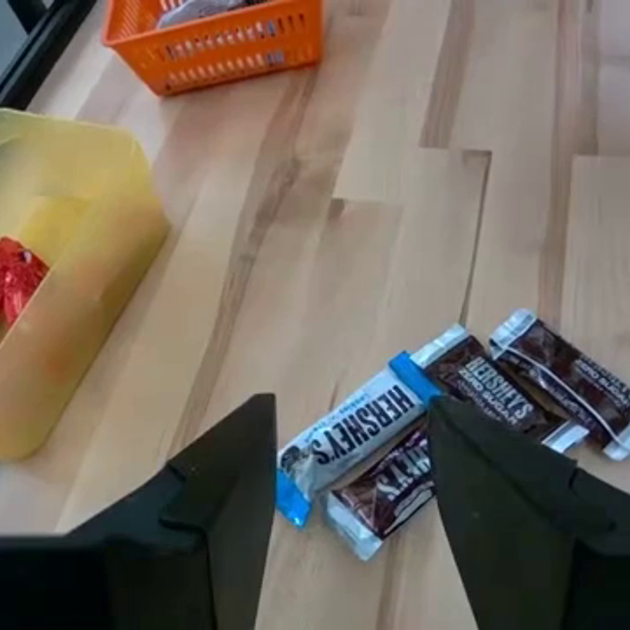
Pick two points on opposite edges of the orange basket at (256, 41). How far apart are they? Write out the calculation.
Actual size ≈ 14.0 cm
Edge pixels: (109, 47), (321, 47)
Size in pixels = 321 - 109 = 212 px
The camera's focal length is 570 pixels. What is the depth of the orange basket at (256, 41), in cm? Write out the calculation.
Depth = focal length * actual size / size in pixels = 570 * 14.0 / 212 = 37.6 cm
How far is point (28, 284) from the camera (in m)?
0.318
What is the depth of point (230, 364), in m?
0.299
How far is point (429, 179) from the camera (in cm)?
33.0
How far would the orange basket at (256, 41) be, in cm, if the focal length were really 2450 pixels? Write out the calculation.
Depth = focal length * actual size / size in pixels = 2450 * 14.0 / 212 = 161.8 cm
